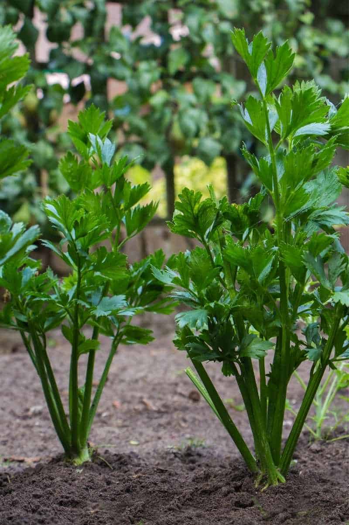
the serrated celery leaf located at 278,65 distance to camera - 96.3cm.
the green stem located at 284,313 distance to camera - 99.4cm.
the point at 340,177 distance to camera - 99.6cm.
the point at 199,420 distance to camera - 143.6cm.
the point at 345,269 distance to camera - 97.8cm.
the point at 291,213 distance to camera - 98.2cm.
